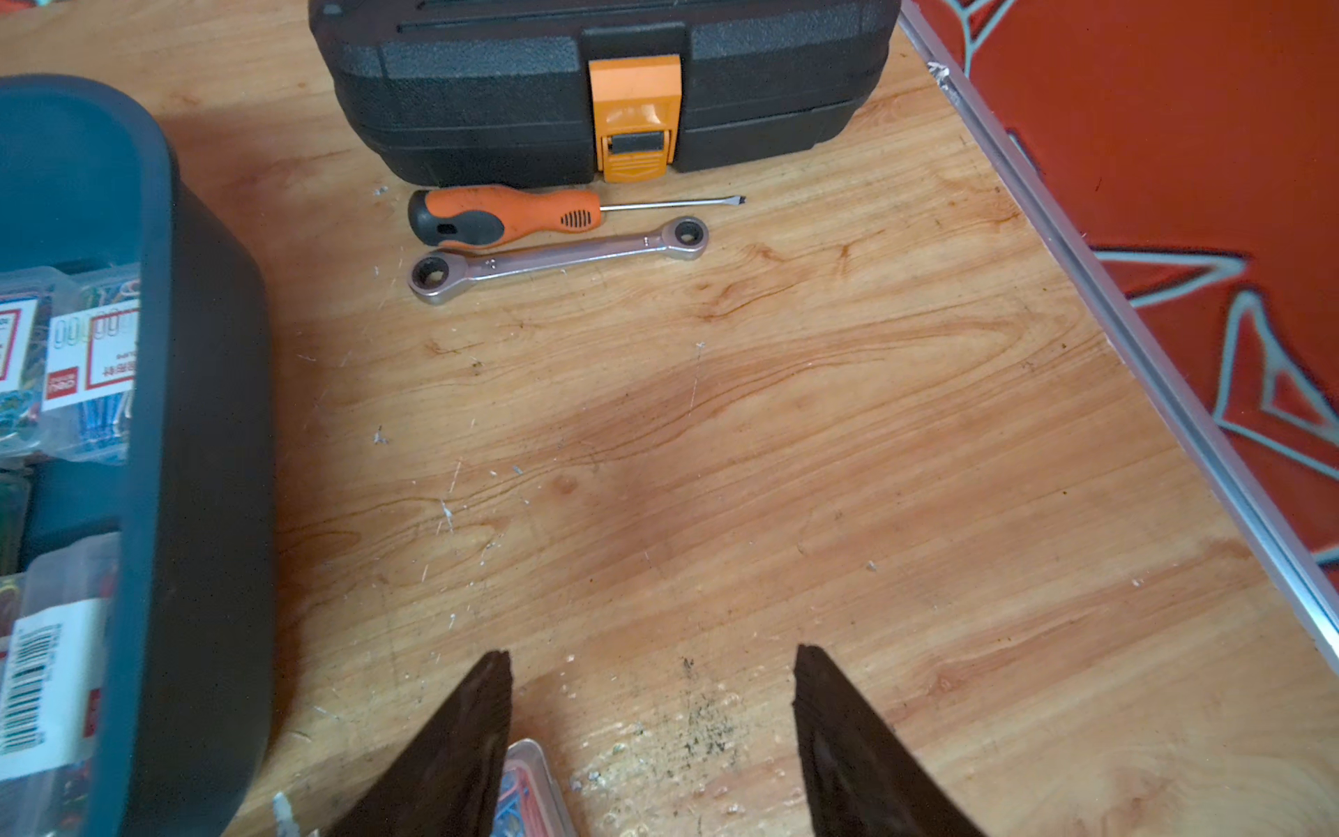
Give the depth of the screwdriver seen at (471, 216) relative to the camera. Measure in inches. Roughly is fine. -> 8 in
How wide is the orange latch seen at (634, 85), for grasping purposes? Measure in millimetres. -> 36 mm
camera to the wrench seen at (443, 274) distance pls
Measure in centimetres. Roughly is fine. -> 21 cm
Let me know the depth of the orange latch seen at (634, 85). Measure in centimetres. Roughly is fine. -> 19 cm
